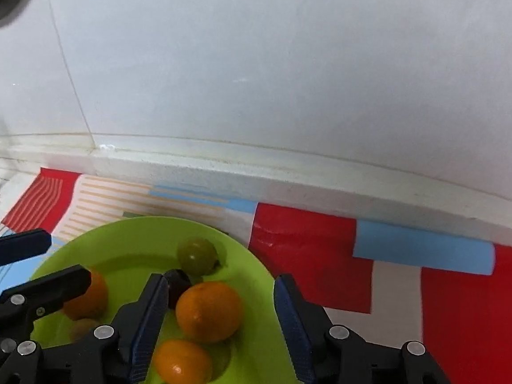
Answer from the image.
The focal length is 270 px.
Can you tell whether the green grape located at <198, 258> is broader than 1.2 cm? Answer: Yes
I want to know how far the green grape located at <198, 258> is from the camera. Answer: 17.7 cm
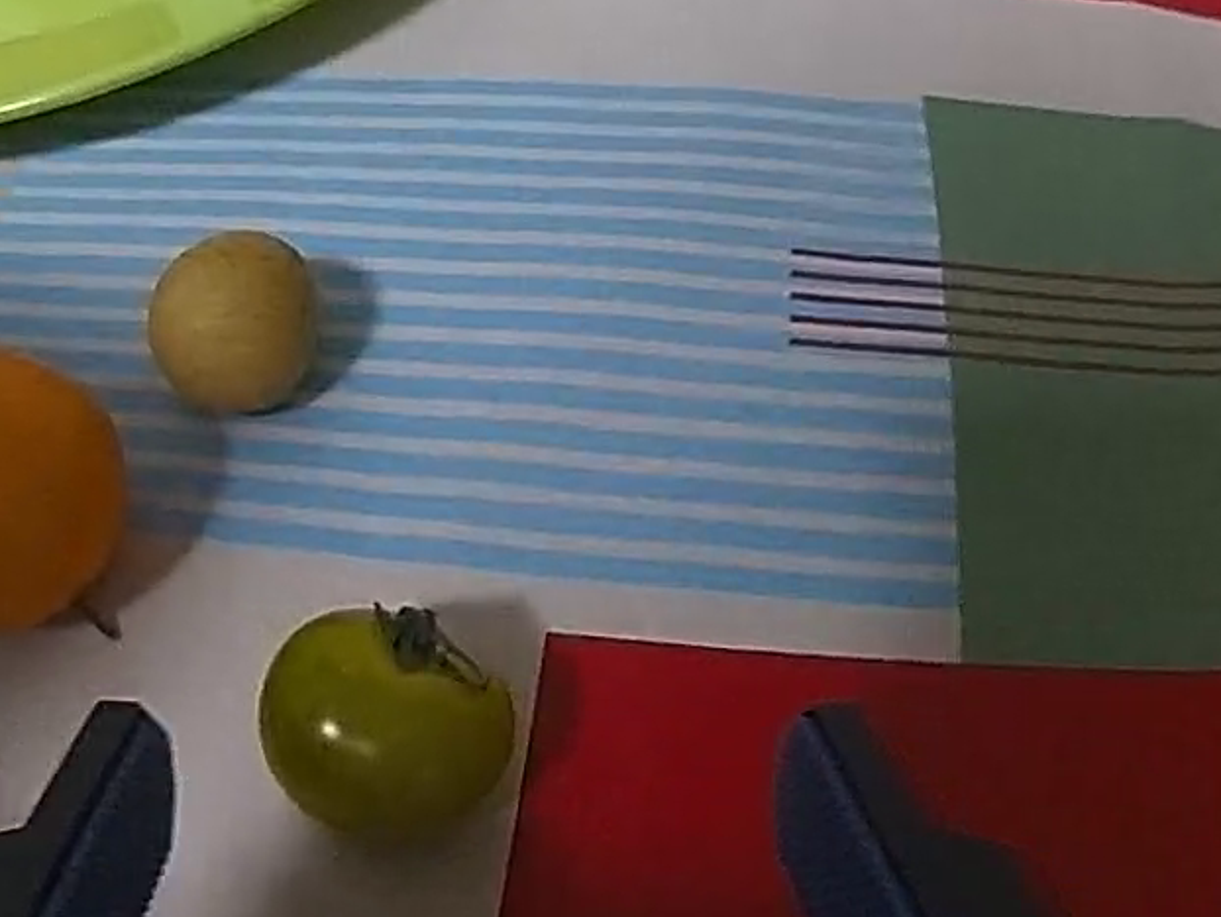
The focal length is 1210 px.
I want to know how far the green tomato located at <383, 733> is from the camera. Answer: 12.8 cm
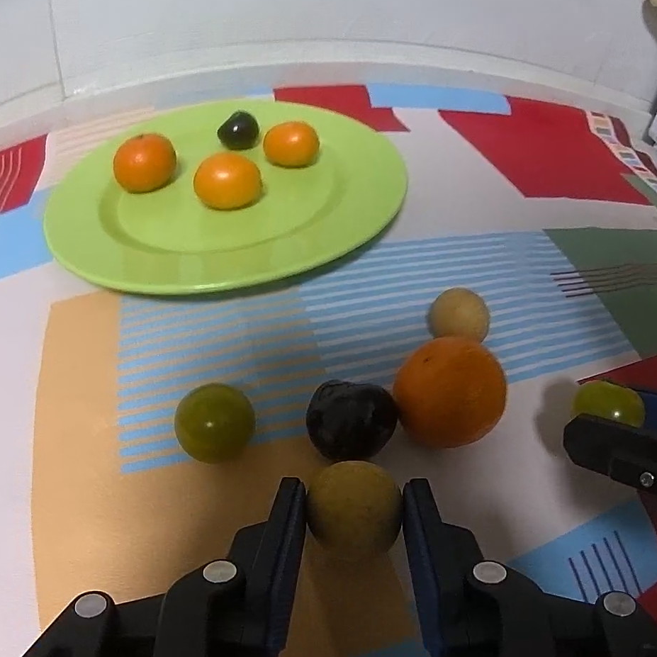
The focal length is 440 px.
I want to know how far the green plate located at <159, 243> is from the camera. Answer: 20.3 cm
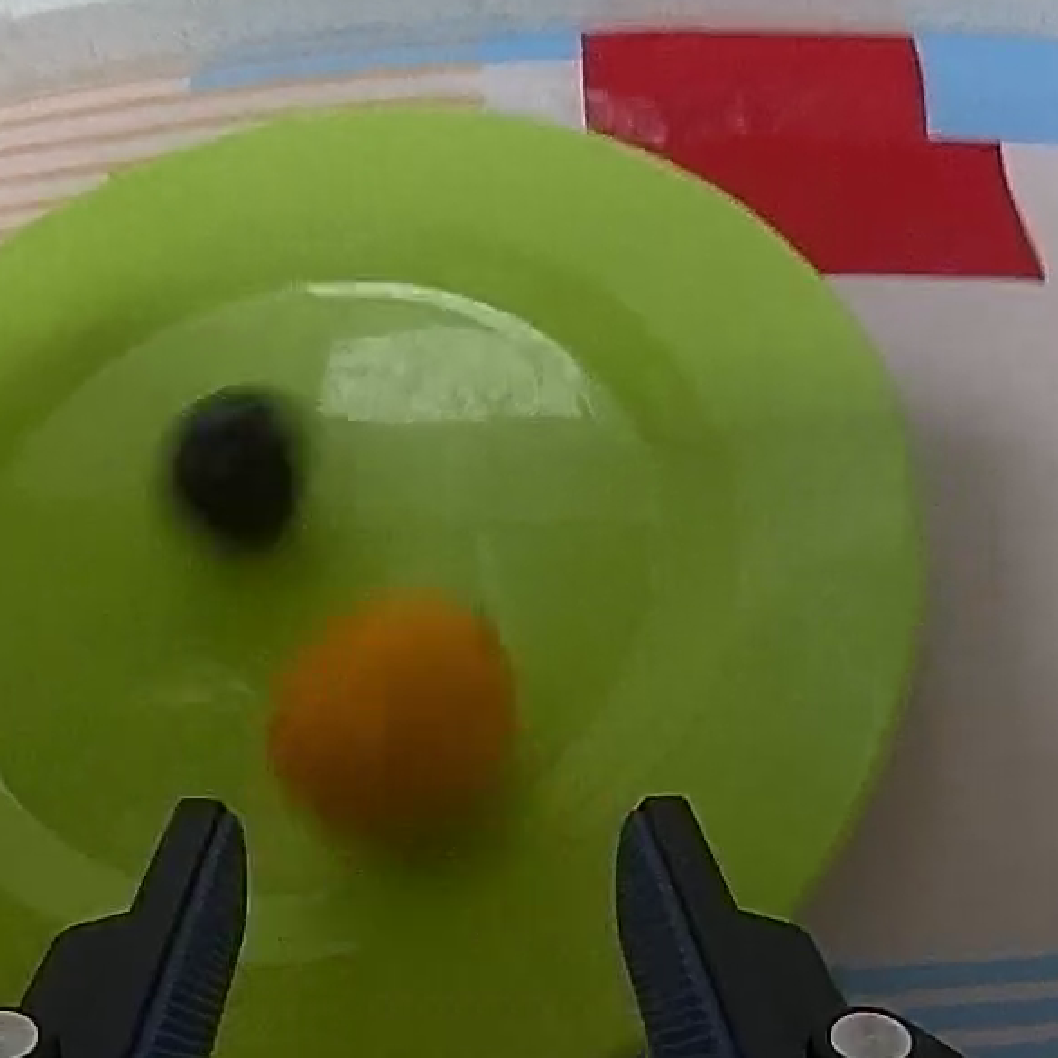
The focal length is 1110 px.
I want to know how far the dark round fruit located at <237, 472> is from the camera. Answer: 19.3 cm
